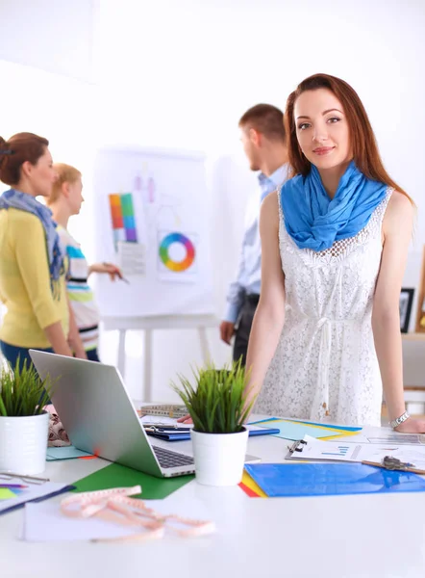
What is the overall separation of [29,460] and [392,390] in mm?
863

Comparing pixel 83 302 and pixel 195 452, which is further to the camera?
pixel 83 302

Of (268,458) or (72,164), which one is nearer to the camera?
(268,458)

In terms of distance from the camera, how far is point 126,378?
490 centimetres

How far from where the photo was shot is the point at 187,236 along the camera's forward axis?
175 inches

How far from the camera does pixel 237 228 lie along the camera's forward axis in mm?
5031

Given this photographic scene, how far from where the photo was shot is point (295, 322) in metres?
1.92

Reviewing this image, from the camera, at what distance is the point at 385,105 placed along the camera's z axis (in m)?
4.79

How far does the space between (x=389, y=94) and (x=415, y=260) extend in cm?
117

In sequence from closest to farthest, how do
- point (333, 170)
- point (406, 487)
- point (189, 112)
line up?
point (406, 487), point (333, 170), point (189, 112)

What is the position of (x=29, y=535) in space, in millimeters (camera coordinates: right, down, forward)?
(-215, 288, 805)

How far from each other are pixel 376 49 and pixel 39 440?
4394 millimetres

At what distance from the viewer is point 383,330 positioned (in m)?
1.66

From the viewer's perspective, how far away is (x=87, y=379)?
1.08 m

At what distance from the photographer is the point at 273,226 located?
6.29ft

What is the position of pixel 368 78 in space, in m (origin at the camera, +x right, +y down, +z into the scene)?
(1.09, -1.47, 4.80)

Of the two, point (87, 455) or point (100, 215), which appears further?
point (100, 215)

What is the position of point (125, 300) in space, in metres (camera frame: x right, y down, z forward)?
(-0.53, 0.07, 4.22)

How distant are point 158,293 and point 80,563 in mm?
3587

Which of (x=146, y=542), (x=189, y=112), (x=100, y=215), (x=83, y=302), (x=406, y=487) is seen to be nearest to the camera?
(x=146, y=542)

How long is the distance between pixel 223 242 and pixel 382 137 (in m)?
1.34

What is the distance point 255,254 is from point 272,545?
2.86 m

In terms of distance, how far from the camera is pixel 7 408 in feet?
3.54
